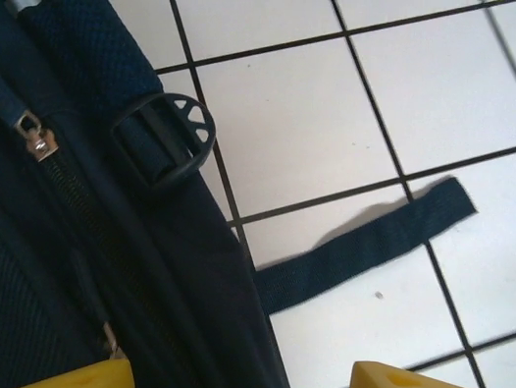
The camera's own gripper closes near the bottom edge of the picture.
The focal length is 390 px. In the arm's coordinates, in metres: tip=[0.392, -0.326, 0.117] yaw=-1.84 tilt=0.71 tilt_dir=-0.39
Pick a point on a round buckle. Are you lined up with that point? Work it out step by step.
Round buckle: pixel (166, 140)
Going straight down, the gripper lands at: (233, 371)
Gap right in the picture ~ -0.023 m
Gap up in the picture ~ 0.078 m
Picture right, in the arm's axes = (cos(yaw), sin(yaw)) = (cos(-1.84), sin(-1.84)) = (-0.266, -0.964)
Picture up, in the arm's axes = (-sin(yaw), cos(yaw)) = (0.964, -0.266)
Move = gap right * picture right + gap up * picture up = -0.023 * (-0.266, -0.964) + 0.078 * (0.964, -0.266) = (0.081, 0.001) m
New position = tip + move = (0.392, -0.326) + (0.081, 0.001) = (0.473, -0.325) m
Length of the move = sqrt(0.081**2 + 0.001**2) = 0.081 m
Lined up (within 0.02 m)? 0.081 >= 0.02, so no
